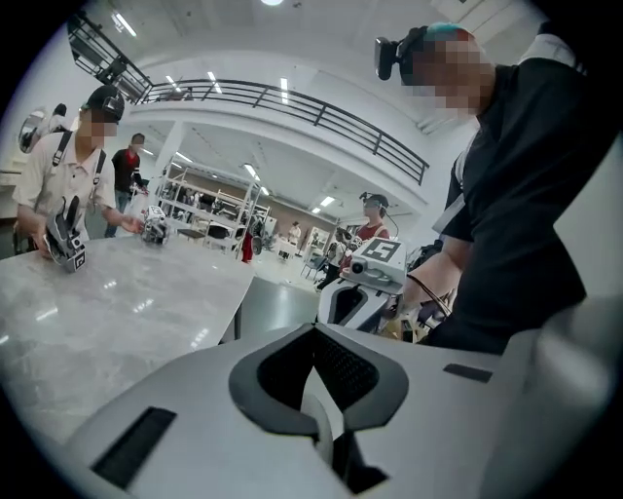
[request] what depth is the spot at (223, 319) at
[reply] about 0.34 m
[request] How far apart, point to point, are the spot at (426, 219) and the spot at (406, 153)?
[reply] about 1.53 m
[request] Compared with the spot at (309, 127), is the spot at (426, 219) farther from the camera? Reply YES or NO.
[reply] YES
[request] How far away does the spot at (404, 188) sit from the point where this was shot?
[reply] about 2.45 m
[request] Straight-line distance, the spot at (316, 301) to the spot at (404, 188)?
[reply] about 2.85 m
[request] depth from camera for the spot at (429, 148)
[reply] about 2.59 m
[request] Estimate the true distance between the spot at (223, 319) and the spot at (309, 127).
[reply] about 2.82 m
[request] how far away is the spot at (316, 301) from the camera in this shot
[reply] about 2.90 m
